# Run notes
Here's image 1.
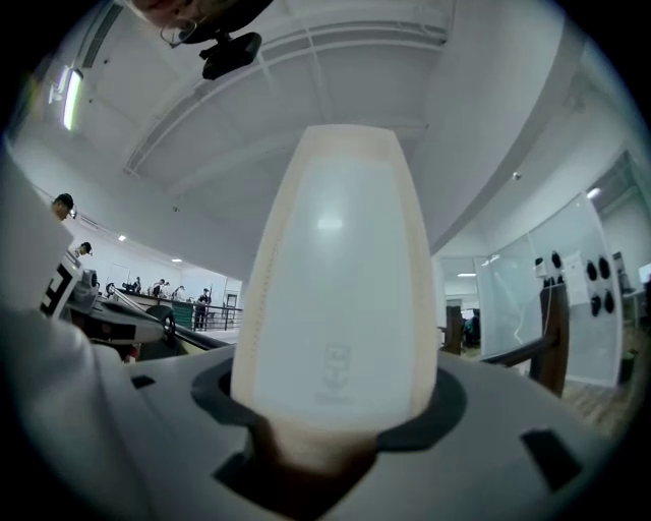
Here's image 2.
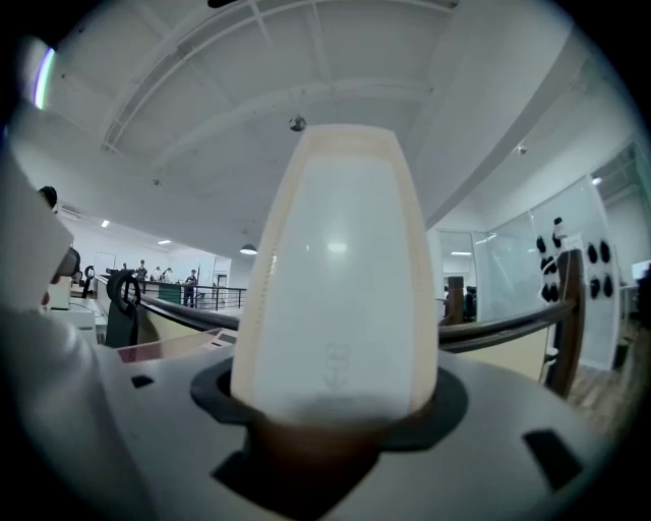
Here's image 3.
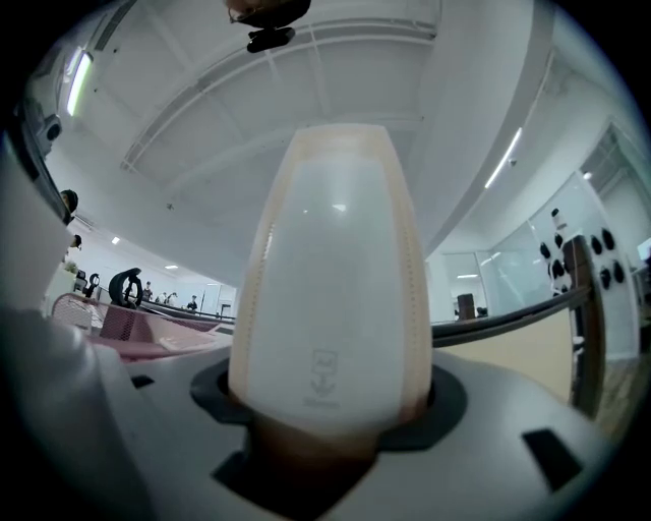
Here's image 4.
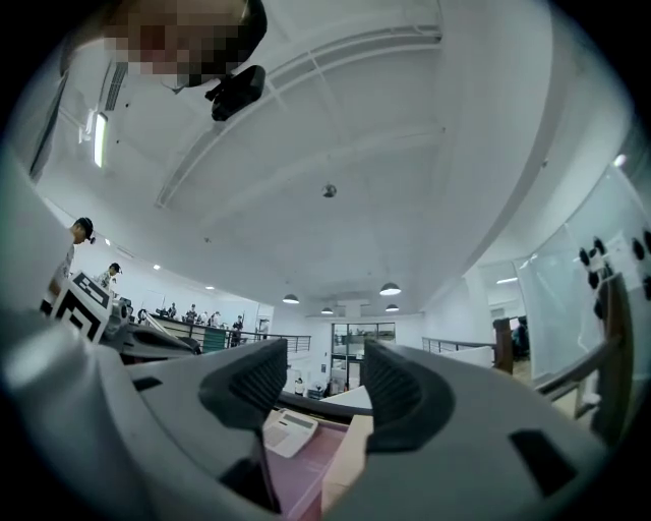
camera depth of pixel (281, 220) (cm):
346
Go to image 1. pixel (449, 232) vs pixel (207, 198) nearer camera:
pixel (449, 232)
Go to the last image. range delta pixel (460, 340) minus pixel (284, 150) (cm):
50
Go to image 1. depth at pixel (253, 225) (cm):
436
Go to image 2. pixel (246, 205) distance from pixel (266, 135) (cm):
247
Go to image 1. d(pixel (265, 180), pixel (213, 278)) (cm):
572
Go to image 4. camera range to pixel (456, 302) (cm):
289
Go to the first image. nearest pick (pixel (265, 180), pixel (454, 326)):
pixel (454, 326)
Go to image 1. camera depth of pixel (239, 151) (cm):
216
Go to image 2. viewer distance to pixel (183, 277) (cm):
528
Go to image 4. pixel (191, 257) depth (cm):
359
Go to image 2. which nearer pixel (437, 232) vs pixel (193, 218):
pixel (437, 232)
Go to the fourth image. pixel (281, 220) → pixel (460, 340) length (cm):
496
